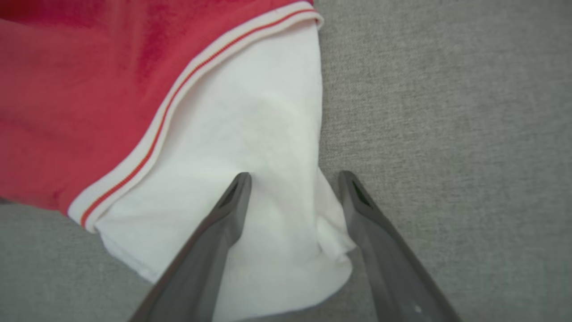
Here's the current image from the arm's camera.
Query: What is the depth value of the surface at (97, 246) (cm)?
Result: 11.6 centimetres.
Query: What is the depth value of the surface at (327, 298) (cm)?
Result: 9.1 centimetres.
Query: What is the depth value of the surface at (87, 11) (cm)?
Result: 12.6 centimetres.
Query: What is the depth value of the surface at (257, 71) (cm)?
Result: 10.0 centimetres.
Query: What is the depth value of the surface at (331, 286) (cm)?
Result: 9.0 centimetres.
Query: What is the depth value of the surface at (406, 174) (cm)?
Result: 9.0 centimetres.
